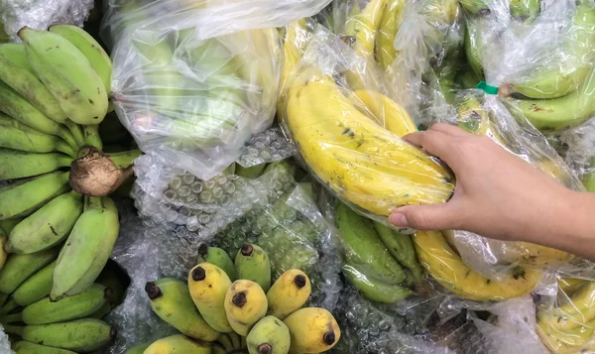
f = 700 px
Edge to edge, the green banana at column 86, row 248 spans 0.043 m.
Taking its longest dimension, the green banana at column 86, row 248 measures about 0.110 m.
